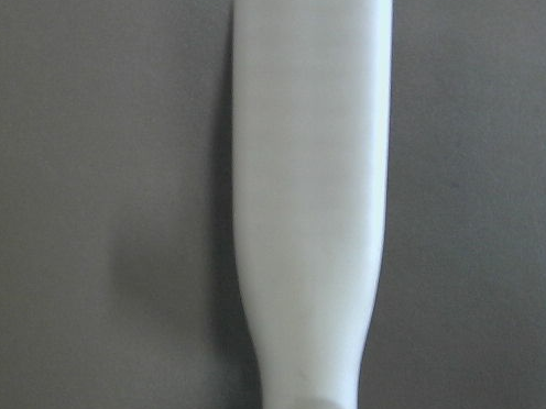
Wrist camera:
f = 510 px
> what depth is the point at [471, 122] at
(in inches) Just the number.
8.4
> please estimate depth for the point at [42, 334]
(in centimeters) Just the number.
20.5
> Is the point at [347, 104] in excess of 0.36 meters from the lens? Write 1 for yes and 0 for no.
0
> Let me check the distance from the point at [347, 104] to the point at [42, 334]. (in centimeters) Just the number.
15.2
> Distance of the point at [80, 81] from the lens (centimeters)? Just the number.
20.7
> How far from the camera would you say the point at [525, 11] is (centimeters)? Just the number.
21.5
